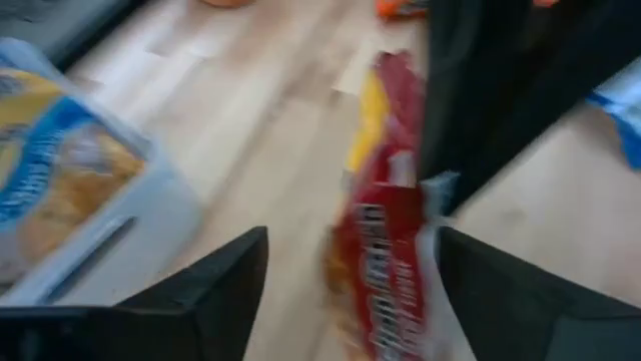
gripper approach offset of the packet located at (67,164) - 9.3 cm
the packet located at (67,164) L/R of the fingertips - Left
